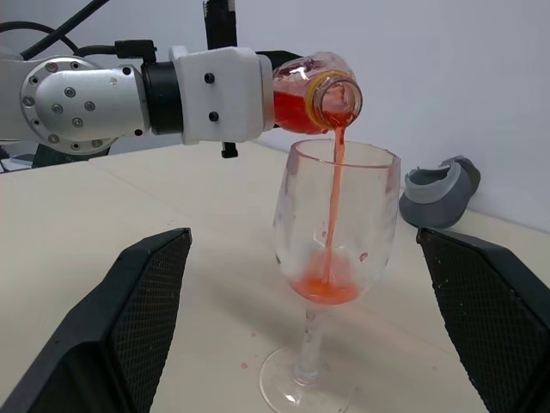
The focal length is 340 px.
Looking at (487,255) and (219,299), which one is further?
(219,299)

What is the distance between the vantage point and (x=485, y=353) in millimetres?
73

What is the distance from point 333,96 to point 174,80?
9.8 cm

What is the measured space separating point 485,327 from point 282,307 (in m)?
0.276

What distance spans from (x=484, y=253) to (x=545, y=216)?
59.5 centimetres

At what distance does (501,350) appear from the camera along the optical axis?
2.69 inches

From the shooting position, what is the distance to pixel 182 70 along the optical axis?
0.181 metres

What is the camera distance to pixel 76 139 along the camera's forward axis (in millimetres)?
201

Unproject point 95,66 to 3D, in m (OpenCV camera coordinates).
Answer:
(-0.101, -0.080, 0.193)

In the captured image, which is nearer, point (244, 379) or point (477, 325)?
point (477, 325)

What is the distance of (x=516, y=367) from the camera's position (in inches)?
2.52

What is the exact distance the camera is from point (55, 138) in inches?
7.89

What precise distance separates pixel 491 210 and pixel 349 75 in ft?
1.650

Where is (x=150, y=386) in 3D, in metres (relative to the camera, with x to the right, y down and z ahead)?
(-0.025, 0.038, 0.071)

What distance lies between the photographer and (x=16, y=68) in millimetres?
182

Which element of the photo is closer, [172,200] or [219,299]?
[219,299]

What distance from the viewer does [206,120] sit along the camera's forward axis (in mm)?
185

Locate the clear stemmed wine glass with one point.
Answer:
(333, 241)
